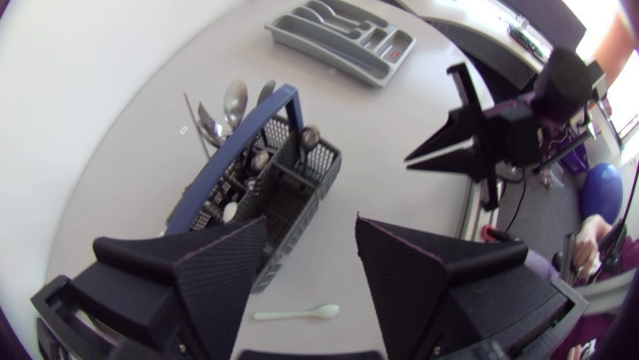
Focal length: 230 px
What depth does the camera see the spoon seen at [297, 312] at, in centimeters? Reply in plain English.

The z-distance from the camera to the spoon seen at [297, 312] is 31.3 centimeters.

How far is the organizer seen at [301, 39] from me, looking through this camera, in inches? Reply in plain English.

Looking through the camera, the organizer seen at [301, 39] is about 19.6 inches away.

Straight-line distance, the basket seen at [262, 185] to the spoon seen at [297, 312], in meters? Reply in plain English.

The direct distance between the basket seen at [262, 185] and the spoon seen at [297, 312] works out to 0.219 meters.

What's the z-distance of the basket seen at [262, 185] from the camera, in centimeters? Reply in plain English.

Measured from the camera, the basket seen at [262, 185] is 30.1 centimeters away.

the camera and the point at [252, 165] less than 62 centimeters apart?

Yes

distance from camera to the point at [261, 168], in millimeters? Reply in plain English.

From where the picture was taken, the point at [261, 168] is about 298 millimeters away.

